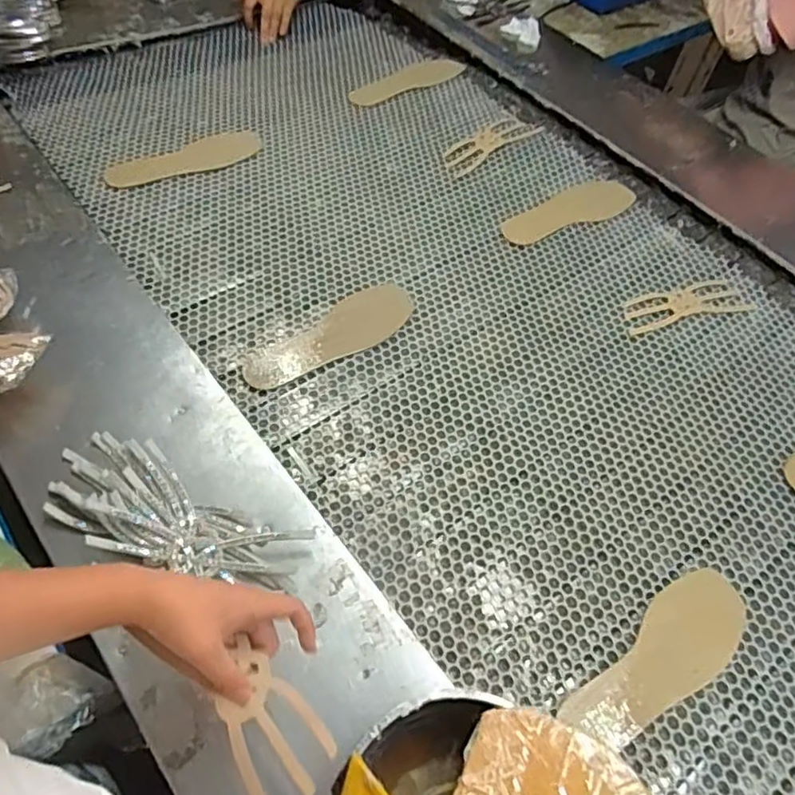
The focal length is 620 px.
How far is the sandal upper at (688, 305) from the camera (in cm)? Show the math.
Endpoints: (624, 320), (741, 293)
Physical span ≈ 18.2 cm
Span in pixels = √((741 - 624)² + (320 - 293)²) = 120 px
Distance = focal length · physical span / span in pixels = 620 · 18.2 / 120 = 94.0 cm
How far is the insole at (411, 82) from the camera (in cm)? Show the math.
Endpoints: (348, 99), (460, 63)
Physical span ≈ 23.5 cm
Span in pixels = √((460 - 348)² + (99 - 63)²) = 118 px
Distance = focal length · physical span / span in pixels = 620 · 23.5 / 118 = 123.5 cm
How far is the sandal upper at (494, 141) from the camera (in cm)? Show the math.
Endpoints: (452, 178), (542, 126)
Physical span ≈ 18.9 cm
Span in pixels = √((542 - 452)² + (178 - 126)²) = 104 px
Distance = focal length · physical span / span in pixels = 620 · 18.9 / 104 = 112.7 cm
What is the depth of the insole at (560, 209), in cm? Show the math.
Endpoints: (501, 234), (633, 191)
Physical span ≈ 23.3 cm
Span in pixels = √((633 - 501)² + (234 - 191)²) = 139 px
Distance = focal length · physical span / span in pixels = 620 · 23.3 / 139 = 103.9 cm
